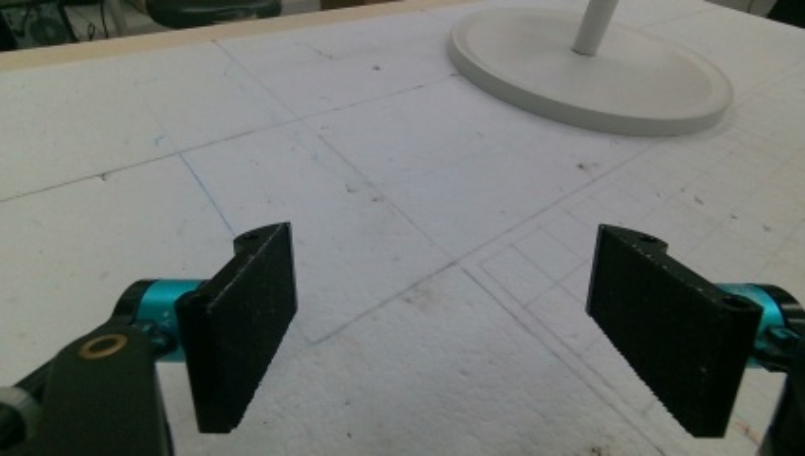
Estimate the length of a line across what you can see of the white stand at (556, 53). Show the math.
True size ≈ 20.2 cm
Edge pixels: (457, 28), (731, 97)
Apparent size = √((731 − 457)² + (97 − 28)²) = 283 px
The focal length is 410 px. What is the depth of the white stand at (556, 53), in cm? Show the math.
Distance from the camera = focal length × true size / apparent size = 410 × 20.2 / 283 = 29.3 cm
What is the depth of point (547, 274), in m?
0.161
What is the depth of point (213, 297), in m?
0.067
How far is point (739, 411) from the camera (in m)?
0.128
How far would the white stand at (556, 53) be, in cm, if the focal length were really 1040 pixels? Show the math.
Distance from the camera = focal length × true size / apparent size = 1040 × 20.2 / 283 = 74.2 cm
